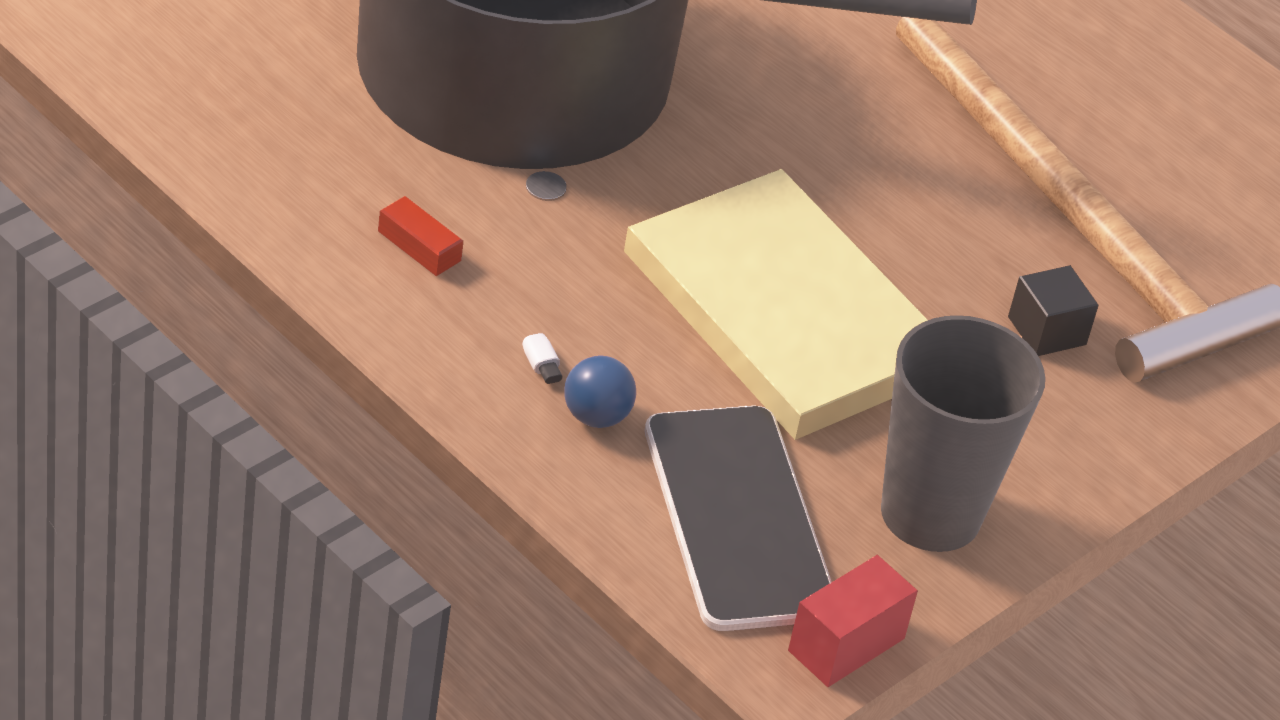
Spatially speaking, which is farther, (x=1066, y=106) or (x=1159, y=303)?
(x=1066, y=106)

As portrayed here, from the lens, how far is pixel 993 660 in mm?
2980

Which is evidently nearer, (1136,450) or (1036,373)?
(1036,373)

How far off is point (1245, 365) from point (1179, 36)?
298mm

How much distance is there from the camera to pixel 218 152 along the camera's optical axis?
2027 mm

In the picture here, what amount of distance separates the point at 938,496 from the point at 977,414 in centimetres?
6.3

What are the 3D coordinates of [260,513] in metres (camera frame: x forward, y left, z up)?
(1.422, 0.157, -0.063)

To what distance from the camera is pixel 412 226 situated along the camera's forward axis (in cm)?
197.5

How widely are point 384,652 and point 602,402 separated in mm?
504

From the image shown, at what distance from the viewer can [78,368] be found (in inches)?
58.72

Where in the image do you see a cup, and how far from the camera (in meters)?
[948,450], 1.805 meters

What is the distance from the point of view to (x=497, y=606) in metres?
2.952

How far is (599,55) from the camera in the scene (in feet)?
6.553

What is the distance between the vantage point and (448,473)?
189.4 centimetres

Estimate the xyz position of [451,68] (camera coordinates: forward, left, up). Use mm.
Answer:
(2004, 110, 170)

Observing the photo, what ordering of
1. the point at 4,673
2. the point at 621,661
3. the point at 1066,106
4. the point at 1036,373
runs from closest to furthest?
the point at 4,673 < the point at 1036,373 < the point at 1066,106 < the point at 621,661

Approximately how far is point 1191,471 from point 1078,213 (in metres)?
0.196

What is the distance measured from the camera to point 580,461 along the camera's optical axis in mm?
1888
